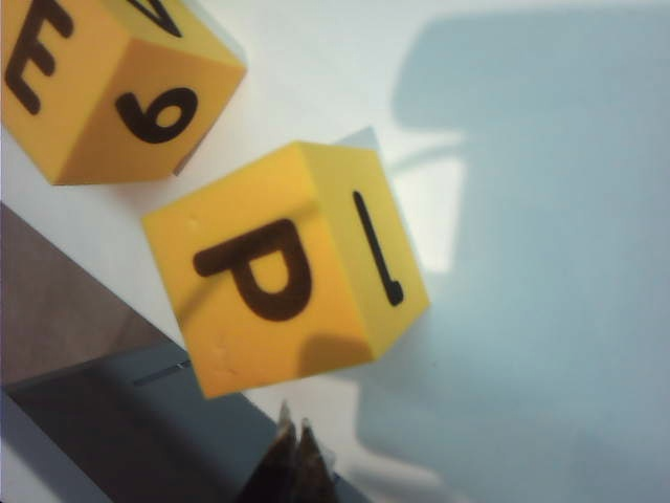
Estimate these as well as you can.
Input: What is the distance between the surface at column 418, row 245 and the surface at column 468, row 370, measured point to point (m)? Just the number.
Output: 0.041
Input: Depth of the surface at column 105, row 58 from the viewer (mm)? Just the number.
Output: 121
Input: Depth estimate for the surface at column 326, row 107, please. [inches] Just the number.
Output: 6.0
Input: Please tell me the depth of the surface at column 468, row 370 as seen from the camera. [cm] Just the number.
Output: 14.5
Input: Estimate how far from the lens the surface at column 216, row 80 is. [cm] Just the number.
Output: 15.2
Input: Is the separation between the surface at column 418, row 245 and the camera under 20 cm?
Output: yep
